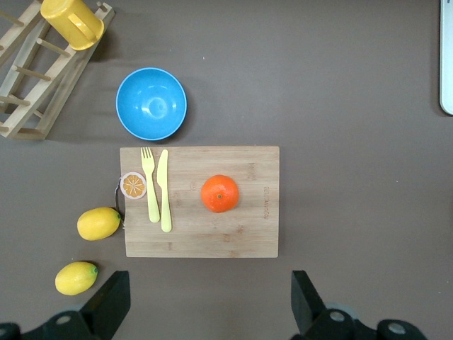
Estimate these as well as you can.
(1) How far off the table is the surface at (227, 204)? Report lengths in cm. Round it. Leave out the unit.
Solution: 7
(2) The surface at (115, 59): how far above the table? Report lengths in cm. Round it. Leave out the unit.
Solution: 0
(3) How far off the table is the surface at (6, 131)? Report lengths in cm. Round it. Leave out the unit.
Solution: 10
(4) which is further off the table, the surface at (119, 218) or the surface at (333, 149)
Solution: surface at (119, 218)
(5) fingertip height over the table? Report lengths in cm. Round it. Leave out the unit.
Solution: 42
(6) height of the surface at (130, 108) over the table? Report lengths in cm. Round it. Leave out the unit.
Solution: 4
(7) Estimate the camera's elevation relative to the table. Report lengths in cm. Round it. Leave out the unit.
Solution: 58
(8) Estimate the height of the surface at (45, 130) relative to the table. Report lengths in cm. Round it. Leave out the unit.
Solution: 2
